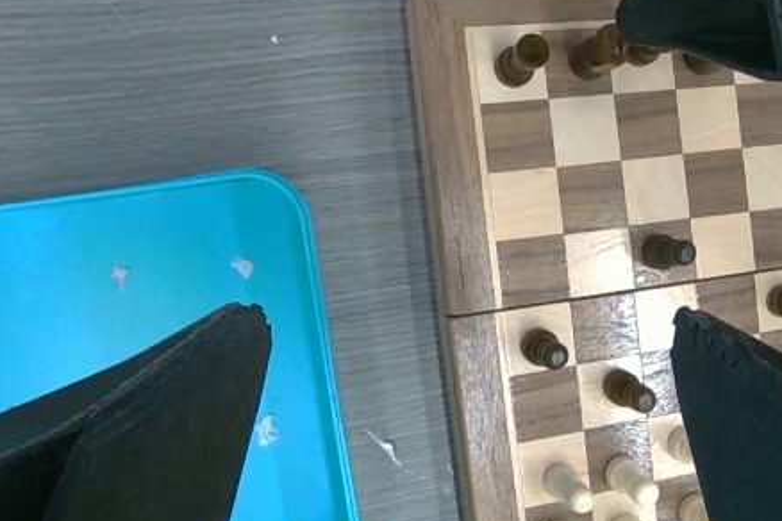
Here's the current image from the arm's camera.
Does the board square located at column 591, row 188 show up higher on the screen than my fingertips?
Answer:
yes
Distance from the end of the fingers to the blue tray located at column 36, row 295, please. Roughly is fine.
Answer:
~9 inches
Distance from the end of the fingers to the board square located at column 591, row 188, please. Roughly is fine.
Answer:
~7 inches
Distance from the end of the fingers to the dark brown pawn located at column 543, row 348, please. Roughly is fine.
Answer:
~6 inches
